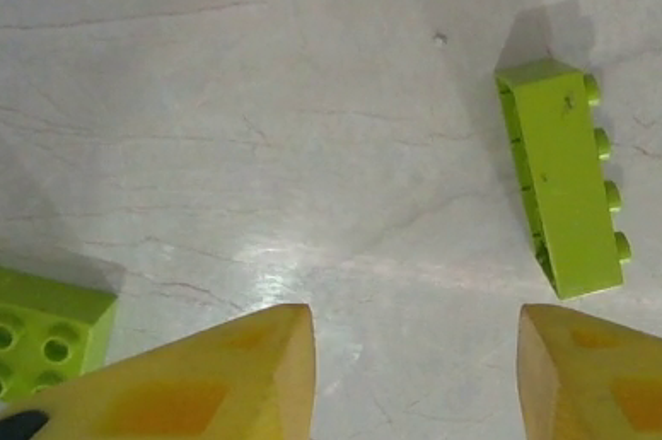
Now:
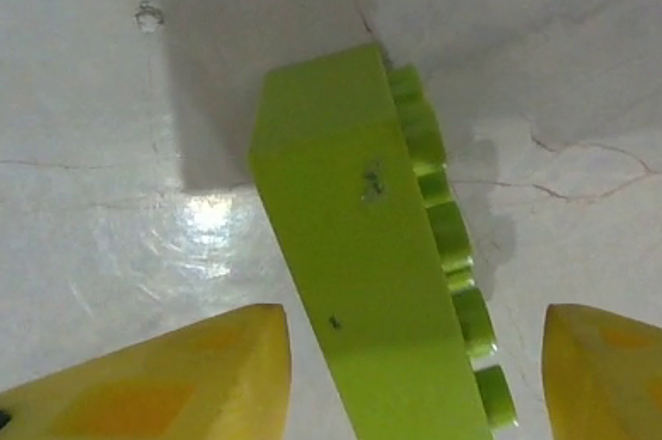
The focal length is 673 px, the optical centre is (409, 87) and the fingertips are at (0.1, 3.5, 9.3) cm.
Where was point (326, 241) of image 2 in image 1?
[543, 132]
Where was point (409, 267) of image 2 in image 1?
[583, 152]
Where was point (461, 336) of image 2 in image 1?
[606, 200]
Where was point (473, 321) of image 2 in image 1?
[611, 194]
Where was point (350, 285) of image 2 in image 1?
[553, 158]
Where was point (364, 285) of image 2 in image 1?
[560, 159]
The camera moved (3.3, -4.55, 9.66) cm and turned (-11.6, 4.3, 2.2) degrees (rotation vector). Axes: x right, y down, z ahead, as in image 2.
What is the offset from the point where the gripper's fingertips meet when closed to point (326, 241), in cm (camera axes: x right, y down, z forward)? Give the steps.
Match in image 1: (543, 132)
Lens distortion: small
Without the rotation = (543, 132) rotated by (11.6, -4.3, -2.2) degrees = (491, -9)
Disparity in y = -9 − 241 = -250 px
Pixels from centre = -9 − 87 = -96 px
Depth = (focal length × move down − pixels from centre × move ahead) ÷ disparity = (673 × (-4.55) − (-96) × 9.66) ÷ (-250) = (-3062.15 − (-927.36)) ÷ (-250) = -2134.79 ÷ (-250) = 8.5 cm
Right of the camera = (x − centre x) × depth ÷ focal length = (326 − 409) × 8.5 ÷ 673 = -1.0 cm
Down from the camera = (y − centre y) × depth ÷ focal length = (241 − 87) × 8.5 ÷ 673 = 1.9 cm
Offset = (right, down, depth) − fingertips = (-1.0, 1.9, 8.5) − (0.1, 3.5, 9.3) = (-1.1, -1.6, -0.8) cm
Between the fingers? maybe
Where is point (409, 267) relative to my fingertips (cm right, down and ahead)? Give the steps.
Match in image 1: (583, 152)
Lens distortion: small
Without the rotation = (583, 152) rotated by (11.6, -4.3, -2.2) degrees = (530, 10)
Disparity in y = 10 − 267 = -257 px
Pixels from centre = 10 − 87 = -77 px
Depth = (focal length × move down − pixels from centre × move ahead) ÷ disparity = (673 × (-4.55) − (-77) × 9.66) ÷ (-257) = (-3062.15 − (-743.82)) ÷ (-257) = -2318.33 ÷ (-257) = 9.0 cm
Right of the camera = (x − centre x) × depth ÷ focal length = (409 − 409) × 9.0 ÷ 673 = 0.0 cm
Down from the camera = (y − centre y) × depth ÷ focal length = (267 − 87) × 9.0 ÷ 673 = 2.4 cm
Offset = (right, down, depth) − fingertips = (0.0, 2.4, 9.0) − (0.1, 3.5, 9.3) = (-0.1, -1.1, -0.3) cm
Between the fingers? maybe
